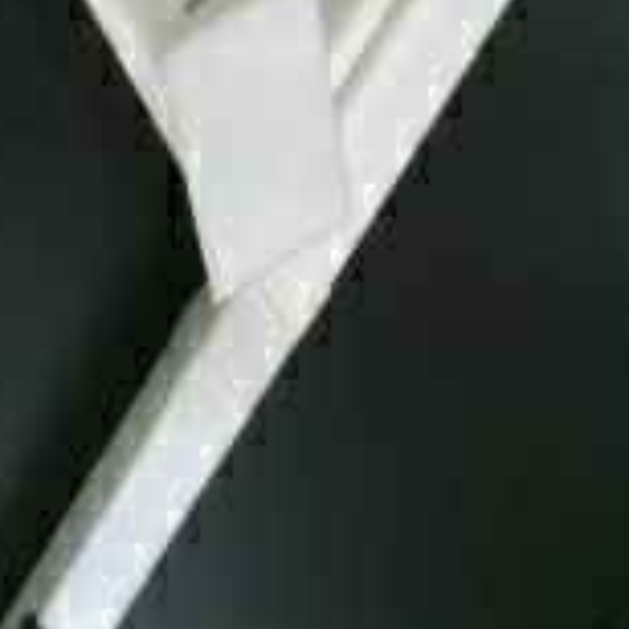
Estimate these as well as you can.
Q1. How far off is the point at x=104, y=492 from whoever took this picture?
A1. 8.5 in

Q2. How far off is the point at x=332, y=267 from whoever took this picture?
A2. 7.9 in

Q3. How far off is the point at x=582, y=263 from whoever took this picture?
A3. 9.9 in

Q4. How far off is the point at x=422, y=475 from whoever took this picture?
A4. 10.2 in

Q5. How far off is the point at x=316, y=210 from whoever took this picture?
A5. 5.4 in

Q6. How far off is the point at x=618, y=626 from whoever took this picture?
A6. 11.6 in

